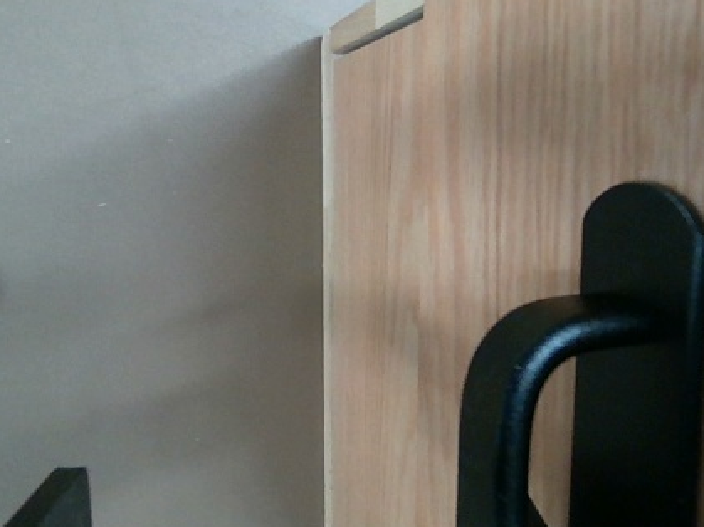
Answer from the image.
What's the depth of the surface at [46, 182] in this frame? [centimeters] 31.8cm
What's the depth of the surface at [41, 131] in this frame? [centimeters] 31.3cm
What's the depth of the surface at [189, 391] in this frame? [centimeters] 35.9cm
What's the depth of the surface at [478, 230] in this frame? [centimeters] 20.3cm
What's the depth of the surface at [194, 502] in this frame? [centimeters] 37.0cm
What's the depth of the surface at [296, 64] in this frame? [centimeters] 35.0cm
